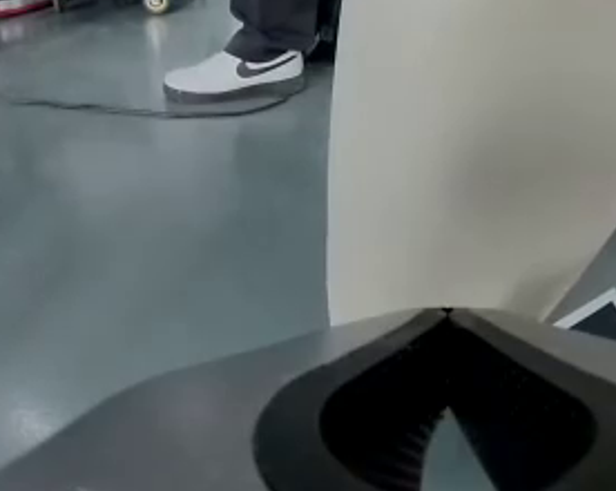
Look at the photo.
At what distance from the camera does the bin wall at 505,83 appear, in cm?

about 7.8 cm

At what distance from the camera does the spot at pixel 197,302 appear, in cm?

about 41.1 cm

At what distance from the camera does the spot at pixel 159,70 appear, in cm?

about 84.3 cm

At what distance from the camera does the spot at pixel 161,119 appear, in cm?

about 67.3 cm

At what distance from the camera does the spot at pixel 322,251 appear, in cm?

about 46.1 cm

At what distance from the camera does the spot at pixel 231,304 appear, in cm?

about 41.0 cm

